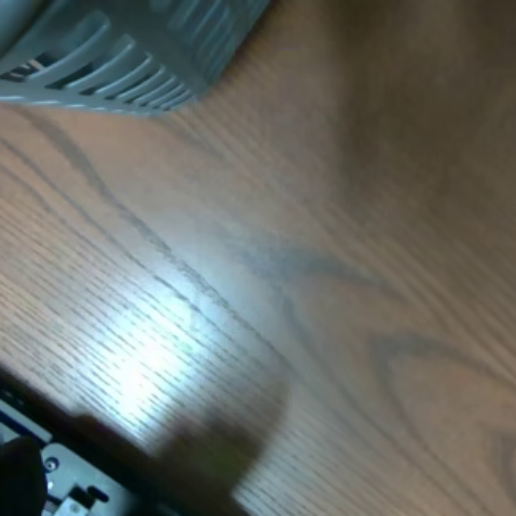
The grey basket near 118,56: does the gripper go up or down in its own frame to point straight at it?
up
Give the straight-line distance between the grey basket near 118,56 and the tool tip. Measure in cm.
11.8 cm
